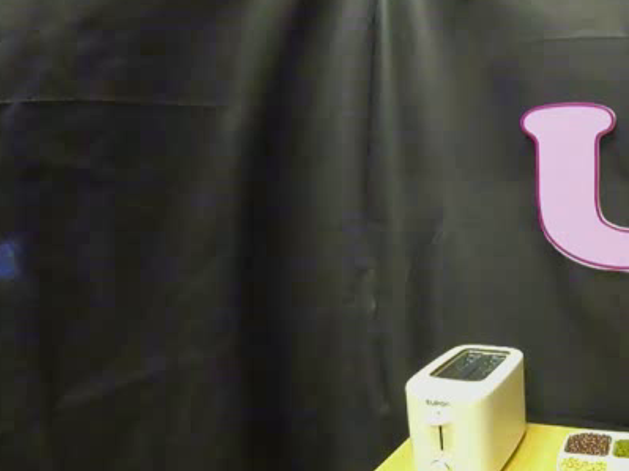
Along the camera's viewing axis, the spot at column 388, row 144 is 87.4cm out.
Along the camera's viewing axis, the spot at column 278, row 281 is 78.5cm out.
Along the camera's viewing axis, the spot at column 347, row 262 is 87.9cm out.
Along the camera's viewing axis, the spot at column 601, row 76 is 64.5cm out.
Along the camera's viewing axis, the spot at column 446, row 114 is 82.7cm out.
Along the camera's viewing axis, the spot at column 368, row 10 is 87.7cm out.
